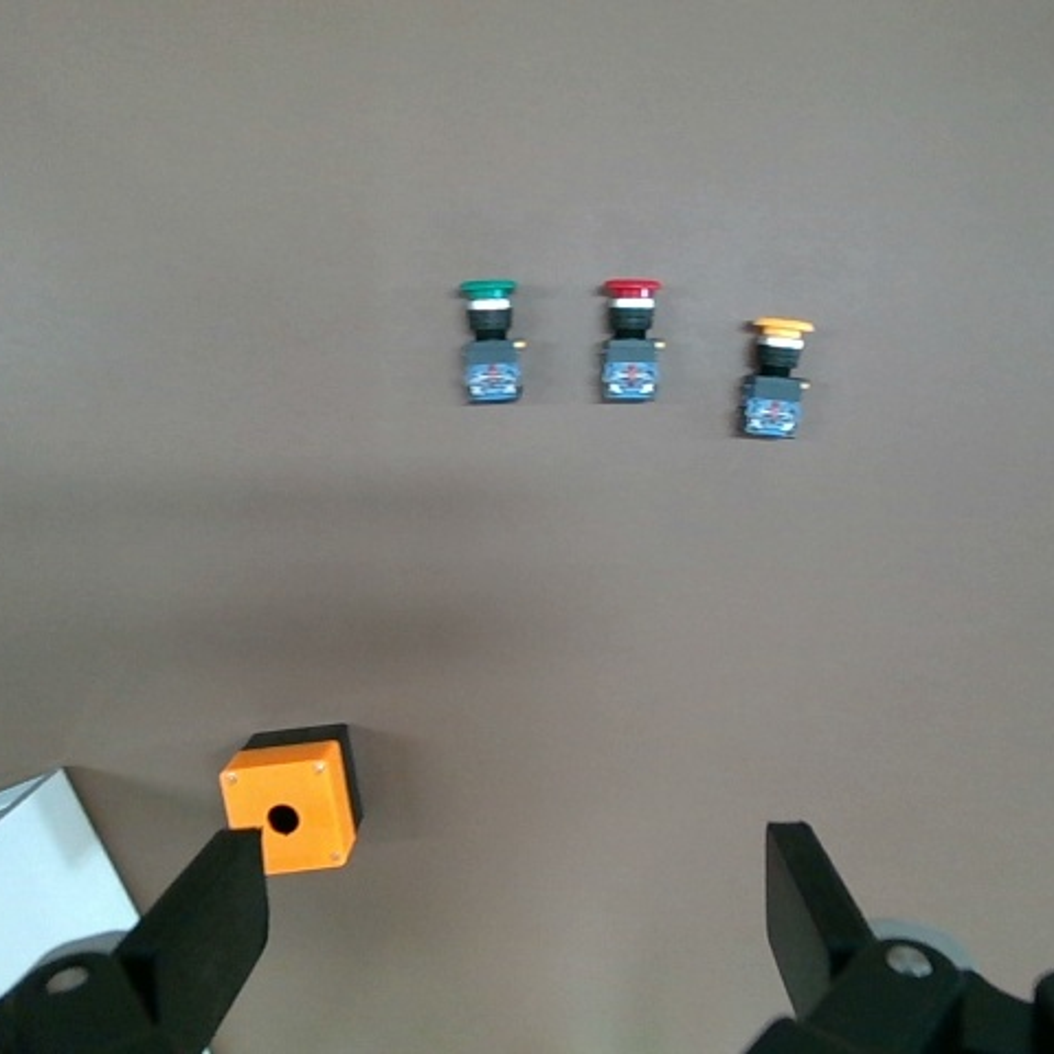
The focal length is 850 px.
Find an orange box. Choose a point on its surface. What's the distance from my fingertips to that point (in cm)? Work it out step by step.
Where the fingertips would meet: pixel (515, 839), depth ≈ 16.4 cm
Orange box: pixel (290, 785), depth ≈ 57.2 cm
Forward = object depth - fingertip depth = 57.2 - 16.4 = 40.8 cm
Right of the fingertips ≈ -17.9 cm
Down from the fingertips ≈ 11.2 cm
Straight-line distance = √(forward² + right² + down²) = √(40.8² + (-17.9)² + 11.2²) = 45.9 cm
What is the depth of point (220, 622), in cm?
61.2
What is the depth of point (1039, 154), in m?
0.56
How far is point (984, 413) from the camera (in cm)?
59.5
